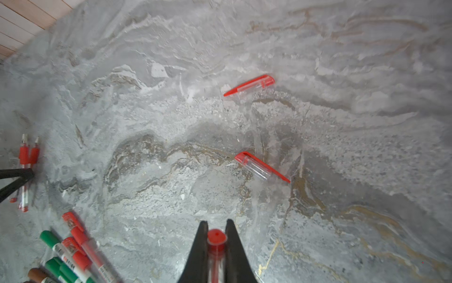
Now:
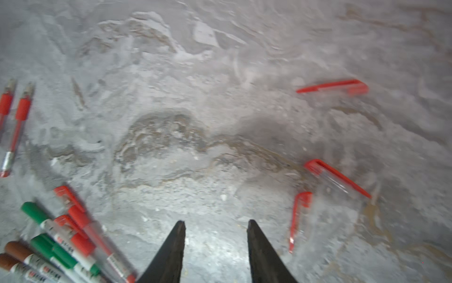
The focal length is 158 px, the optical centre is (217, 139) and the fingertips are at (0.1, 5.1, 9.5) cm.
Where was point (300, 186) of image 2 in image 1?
[240, 173]
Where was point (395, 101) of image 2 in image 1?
[300, 83]
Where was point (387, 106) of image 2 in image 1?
[295, 89]
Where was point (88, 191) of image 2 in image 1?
[86, 213]
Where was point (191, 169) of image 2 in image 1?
[157, 177]
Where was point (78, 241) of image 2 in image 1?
[78, 257]
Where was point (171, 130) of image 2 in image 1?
[141, 148]
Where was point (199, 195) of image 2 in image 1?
[164, 198]
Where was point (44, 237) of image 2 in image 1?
[55, 259]
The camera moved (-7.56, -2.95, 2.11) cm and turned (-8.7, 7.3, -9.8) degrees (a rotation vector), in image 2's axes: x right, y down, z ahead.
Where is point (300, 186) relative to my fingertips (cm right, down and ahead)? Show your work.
Same point in image 1: (240, 173)
Lens distortion: small
Corrected for the turn = (240, 173) rotated by (8.7, -7.3, 9.8) degrees = (216, 150)
Parallax in x = 216 - 300 = -84 px
Pixels from centre = 216 - 217 = -1 px
Depth = (focal length × move right - pixels from centre × move ahead) / parallax = (158 × (-7.56) - (-1) × 2.11) / (-84) = (-1194.48 - (-2.11)) / (-84) = -1192.37 / (-84) = 14.2 cm
Right of the camera ≈ 7.6 cm
Down from the camera ≈ 3.9 cm
From the fingertips = (right, down, depth) - fingertips = (7.6, 3.9, 14.2) - (0.1, 5.1, 9.5) = (7.5, -1.2, 4.7) cm
Between the fingers? no
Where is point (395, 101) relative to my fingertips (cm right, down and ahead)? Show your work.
Same point in image 1: (300, 83)
Lens distortion: small
Corrected for the turn = (300, 83) rotated by (8.7, -7.3, 9.8) degrees = (290, 73)
Parallax in x = 290 - 395 = -105 px
Pixels from centre = 290 - 217 = 73 px
Depth = (focal length × move right - pixels from centre × move ahead) / parallax = (158 × (-7.56) - 73 × 2.11) / (-105) = (-1194.48 - 154.03) / (-105) = -1348.51 / (-105) = 12.8 cm
Right of the camera ≈ 14.5 cm
Down from the camera ≈ -2.9 cm
From the fingertips = (right, down, depth) - fingertips = (14.5, -2.9, 12.8) - (0.1, 5.1, 9.5) = (14.4, -8.0, 3.3) cm
Between the fingers? no
